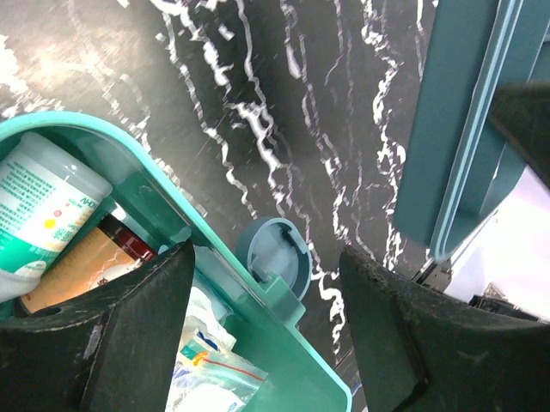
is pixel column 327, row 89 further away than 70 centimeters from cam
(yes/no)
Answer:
no
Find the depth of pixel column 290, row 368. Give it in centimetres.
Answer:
19.8
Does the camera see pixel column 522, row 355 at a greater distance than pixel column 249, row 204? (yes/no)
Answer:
no
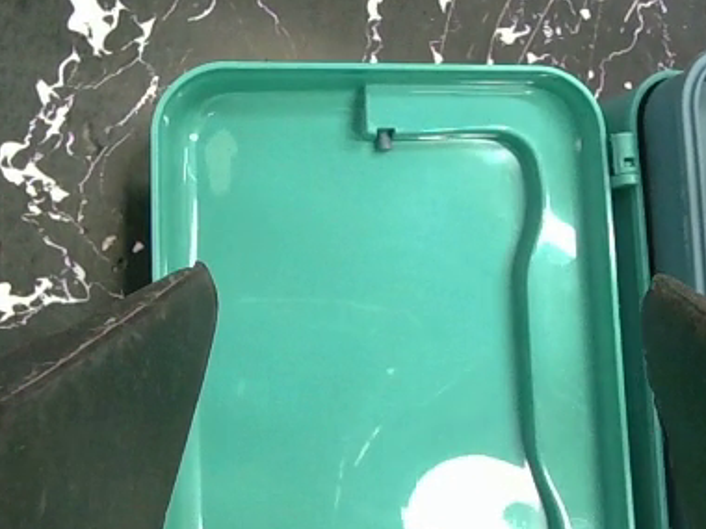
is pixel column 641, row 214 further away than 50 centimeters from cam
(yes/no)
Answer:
no
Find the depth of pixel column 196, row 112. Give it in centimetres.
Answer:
25.3
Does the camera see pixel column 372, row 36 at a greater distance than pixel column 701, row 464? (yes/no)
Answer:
yes
